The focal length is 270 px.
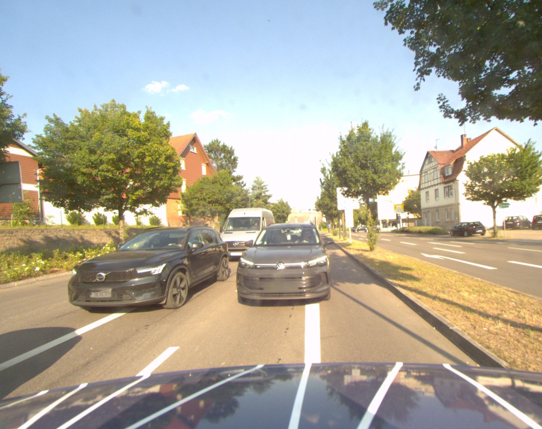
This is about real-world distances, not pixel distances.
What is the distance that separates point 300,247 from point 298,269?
2396 mm

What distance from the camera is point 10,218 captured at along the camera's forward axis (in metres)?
22.1

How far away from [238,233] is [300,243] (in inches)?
253

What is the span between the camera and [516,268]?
7.97 metres

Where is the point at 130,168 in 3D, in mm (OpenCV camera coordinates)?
(-7601, -2489, 16401)

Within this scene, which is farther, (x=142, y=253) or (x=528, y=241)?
(x=528, y=241)

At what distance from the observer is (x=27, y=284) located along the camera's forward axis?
31.7ft

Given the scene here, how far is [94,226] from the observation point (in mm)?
26142

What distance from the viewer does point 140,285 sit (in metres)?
4.95

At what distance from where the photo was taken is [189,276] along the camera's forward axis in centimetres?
606

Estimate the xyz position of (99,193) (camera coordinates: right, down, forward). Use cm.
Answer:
(-850, -99, 1518)

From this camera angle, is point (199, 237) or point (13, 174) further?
point (13, 174)

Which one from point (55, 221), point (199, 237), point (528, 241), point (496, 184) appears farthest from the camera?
point (55, 221)

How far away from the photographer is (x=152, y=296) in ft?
16.3

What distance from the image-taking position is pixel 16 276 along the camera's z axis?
9.54 m

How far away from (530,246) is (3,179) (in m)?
24.9

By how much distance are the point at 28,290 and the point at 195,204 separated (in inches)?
685

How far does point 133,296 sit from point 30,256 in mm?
11850

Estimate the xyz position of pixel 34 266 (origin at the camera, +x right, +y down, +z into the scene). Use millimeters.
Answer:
(-8191, 1877, 10725)

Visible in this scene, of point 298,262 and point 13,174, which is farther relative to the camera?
point 13,174

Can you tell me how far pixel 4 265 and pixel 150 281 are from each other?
9.72 m

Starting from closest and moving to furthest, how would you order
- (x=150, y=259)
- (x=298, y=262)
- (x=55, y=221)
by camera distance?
(x=298, y=262)
(x=150, y=259)
(x=55, y=221)

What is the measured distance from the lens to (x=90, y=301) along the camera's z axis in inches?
190
